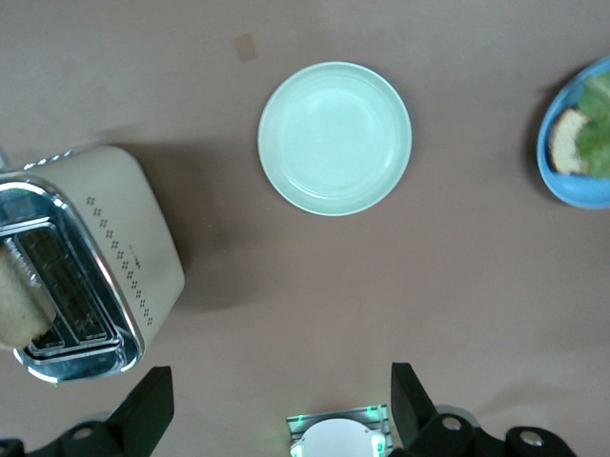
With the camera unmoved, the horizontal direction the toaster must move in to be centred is right.
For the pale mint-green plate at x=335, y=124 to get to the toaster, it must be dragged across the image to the left.
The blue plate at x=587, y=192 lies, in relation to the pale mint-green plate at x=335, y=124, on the right side of it in the image.
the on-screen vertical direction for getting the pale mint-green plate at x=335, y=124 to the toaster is down
